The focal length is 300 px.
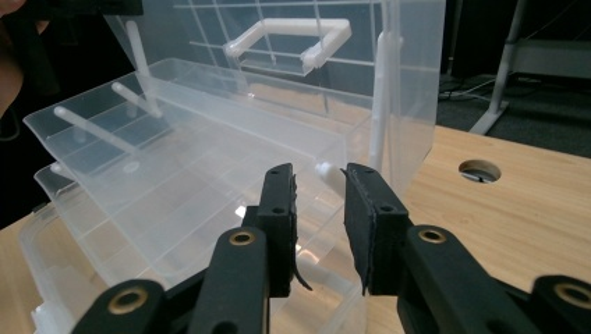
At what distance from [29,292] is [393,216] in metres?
0.482

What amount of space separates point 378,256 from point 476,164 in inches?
16.56

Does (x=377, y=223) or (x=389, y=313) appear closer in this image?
(x=377, y=223)

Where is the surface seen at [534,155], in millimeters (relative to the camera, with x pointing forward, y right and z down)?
(411, 327, -16)

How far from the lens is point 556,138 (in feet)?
4.516

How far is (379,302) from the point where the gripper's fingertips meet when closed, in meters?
0.229

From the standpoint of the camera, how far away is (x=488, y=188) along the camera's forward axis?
14.89 inches

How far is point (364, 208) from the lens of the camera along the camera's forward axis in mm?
81

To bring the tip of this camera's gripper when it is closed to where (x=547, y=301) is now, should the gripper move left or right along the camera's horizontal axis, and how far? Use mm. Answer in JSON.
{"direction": "right", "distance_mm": 36}

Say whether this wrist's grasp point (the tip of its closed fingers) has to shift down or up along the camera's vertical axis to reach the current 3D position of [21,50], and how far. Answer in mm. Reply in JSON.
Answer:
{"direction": "up", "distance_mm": 122}

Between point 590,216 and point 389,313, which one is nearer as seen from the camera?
point 389,313

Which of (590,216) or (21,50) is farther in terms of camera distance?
(590,216)

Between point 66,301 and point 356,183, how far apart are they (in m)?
0.274

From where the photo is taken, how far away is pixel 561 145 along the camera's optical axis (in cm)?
133.6

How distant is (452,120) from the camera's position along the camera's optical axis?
5.327 ft

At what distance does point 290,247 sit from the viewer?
0.252 feet

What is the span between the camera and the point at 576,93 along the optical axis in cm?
160.8

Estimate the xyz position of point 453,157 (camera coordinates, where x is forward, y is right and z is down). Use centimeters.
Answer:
(43.3, 22.8, -1.3)

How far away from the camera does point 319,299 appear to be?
0.301m

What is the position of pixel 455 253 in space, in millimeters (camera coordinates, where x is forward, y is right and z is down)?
(63, 33, 18)

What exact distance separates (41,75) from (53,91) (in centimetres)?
1.9

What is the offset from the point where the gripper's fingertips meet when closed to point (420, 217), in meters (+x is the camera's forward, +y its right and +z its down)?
(0.248, 0.141, 0.054)

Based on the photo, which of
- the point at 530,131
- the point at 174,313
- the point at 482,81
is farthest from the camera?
the point at 482,81

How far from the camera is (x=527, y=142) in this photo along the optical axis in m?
1.392

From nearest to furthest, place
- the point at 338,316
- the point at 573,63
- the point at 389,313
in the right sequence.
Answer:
the point at 338,316, the point at 389,313, the point at 573,63

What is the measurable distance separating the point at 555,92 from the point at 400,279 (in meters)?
2.156

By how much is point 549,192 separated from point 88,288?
19.94 inches
